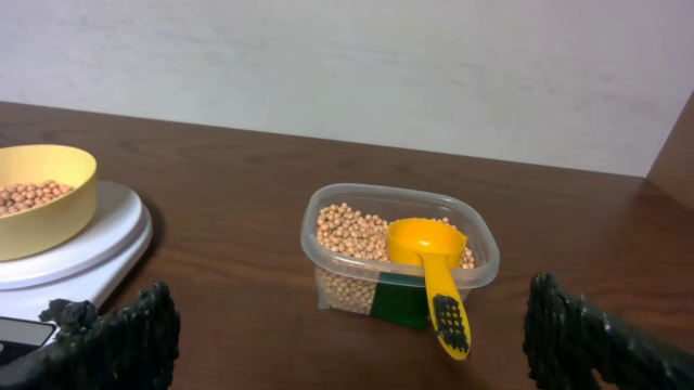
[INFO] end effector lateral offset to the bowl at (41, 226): Left: 21.8 centimeters.
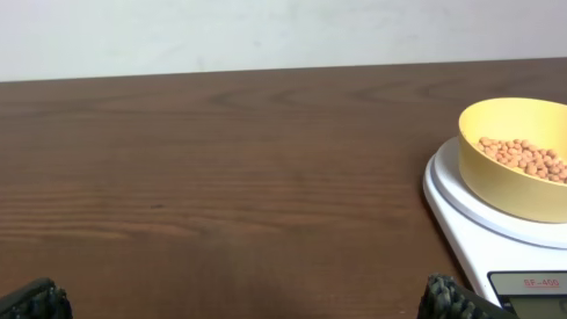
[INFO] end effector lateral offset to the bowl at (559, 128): Right: 26.8 centimeters.
